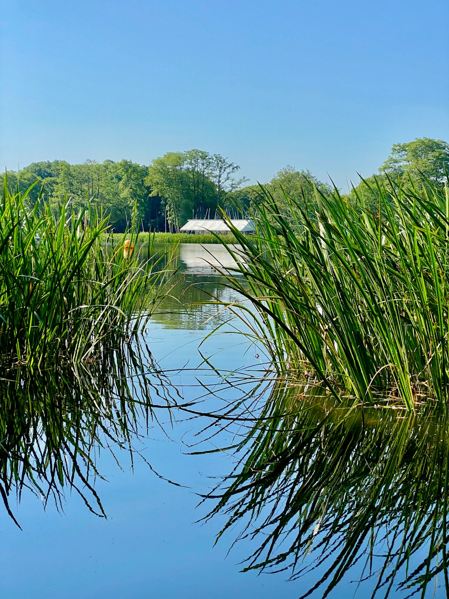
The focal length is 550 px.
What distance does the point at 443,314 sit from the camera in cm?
205

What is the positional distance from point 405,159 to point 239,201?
181ft

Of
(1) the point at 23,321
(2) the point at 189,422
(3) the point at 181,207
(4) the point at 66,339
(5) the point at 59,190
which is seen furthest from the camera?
(3) the point at 181,207

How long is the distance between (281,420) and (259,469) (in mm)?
495

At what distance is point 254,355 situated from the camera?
3.40 metres

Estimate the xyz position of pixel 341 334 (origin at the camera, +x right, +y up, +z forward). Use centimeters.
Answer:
(47, -14, 219)

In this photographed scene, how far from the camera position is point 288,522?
1364 mm

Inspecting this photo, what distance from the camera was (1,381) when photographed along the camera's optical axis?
2.50m

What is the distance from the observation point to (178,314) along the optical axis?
4930 mm

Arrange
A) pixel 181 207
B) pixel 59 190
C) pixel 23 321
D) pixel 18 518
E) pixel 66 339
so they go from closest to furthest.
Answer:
pixel 18 518, pixel 23 321, pixel 66 339, pixel 59 190, pixel 181 207

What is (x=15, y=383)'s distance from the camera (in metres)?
2.45

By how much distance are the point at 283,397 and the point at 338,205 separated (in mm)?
886

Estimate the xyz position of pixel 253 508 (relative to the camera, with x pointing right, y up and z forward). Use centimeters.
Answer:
(8, -55, 144)

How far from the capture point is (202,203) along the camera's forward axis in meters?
67.2

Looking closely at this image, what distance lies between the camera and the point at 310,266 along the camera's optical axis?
218 cm

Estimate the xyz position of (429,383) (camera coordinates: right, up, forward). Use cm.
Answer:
(83, -34, 223)

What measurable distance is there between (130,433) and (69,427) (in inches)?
8.8

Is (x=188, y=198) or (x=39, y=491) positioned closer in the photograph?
(x=39, y=491)

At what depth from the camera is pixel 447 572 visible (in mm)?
1159

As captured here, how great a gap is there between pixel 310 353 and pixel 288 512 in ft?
2.77

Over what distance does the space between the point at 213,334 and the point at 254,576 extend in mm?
2833

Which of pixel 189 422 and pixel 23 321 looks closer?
pixel 189 422

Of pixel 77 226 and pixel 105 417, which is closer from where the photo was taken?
pixel 105 417
